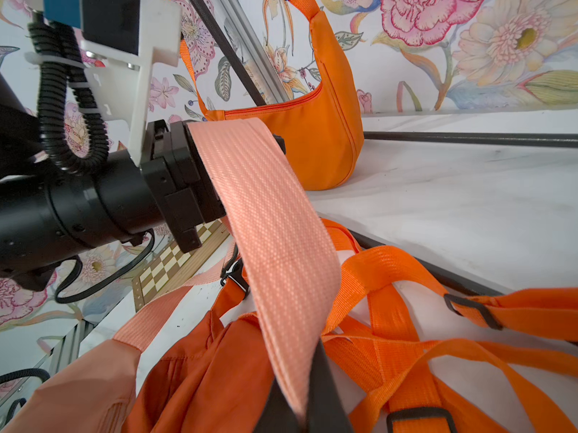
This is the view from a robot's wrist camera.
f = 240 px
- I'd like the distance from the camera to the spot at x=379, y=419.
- 18.2 cm
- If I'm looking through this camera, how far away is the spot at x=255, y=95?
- 39.8 cm
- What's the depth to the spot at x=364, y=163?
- 39.8 cm
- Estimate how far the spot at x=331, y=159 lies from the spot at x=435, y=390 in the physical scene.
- 27.3 cm
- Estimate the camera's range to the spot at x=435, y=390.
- 17.7 cm
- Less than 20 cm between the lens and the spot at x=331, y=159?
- Nope
